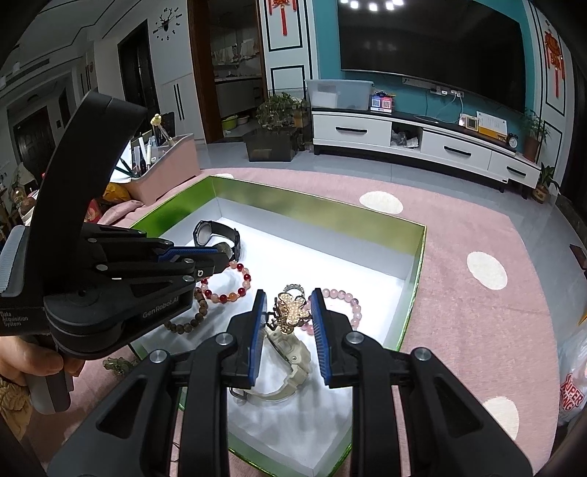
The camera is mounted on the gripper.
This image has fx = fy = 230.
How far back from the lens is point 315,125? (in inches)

62.8 in

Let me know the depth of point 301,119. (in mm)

1709 mm

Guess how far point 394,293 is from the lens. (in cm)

20.7 cm

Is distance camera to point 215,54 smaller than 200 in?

yep

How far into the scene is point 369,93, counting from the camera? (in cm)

130.8 cm

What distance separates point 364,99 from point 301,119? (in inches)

22.1 in

